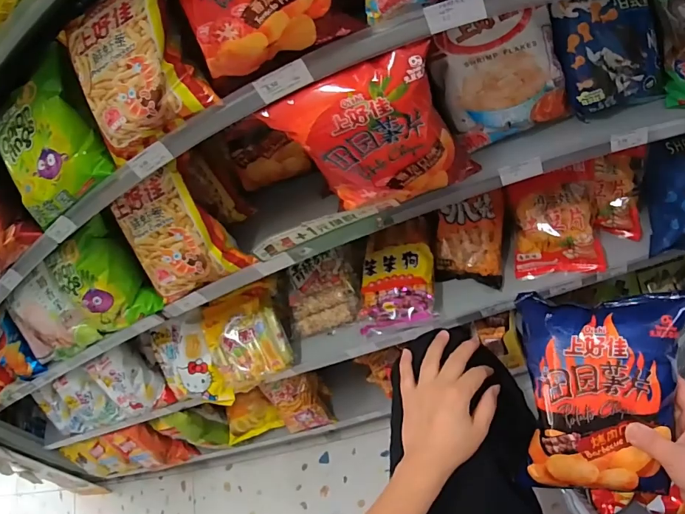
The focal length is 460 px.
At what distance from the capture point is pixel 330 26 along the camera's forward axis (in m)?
0.36

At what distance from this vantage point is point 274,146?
0.63m

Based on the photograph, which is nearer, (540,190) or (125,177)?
(125,177)

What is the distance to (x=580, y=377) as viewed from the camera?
355 millimetres

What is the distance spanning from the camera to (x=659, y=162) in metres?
0.55

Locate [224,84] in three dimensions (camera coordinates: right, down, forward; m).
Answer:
(-0.122, -0.166, 0.413)

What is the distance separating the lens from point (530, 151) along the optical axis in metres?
0.51

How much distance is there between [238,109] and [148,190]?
0.629 ft

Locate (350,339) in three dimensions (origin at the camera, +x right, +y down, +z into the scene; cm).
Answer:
(1.1, 13.7, 75.9)

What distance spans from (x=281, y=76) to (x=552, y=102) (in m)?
0.32

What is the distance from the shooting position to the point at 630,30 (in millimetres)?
416

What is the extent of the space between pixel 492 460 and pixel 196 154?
21.67 inches

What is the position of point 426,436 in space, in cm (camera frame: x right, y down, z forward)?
(8.0, 18.2, 43.0)

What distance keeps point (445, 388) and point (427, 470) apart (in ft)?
0.29

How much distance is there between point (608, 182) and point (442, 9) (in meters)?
0.42

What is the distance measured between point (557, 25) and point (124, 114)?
479 mm

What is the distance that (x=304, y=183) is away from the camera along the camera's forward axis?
66.3cm

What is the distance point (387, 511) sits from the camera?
0.39 m

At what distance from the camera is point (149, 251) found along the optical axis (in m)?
0.59
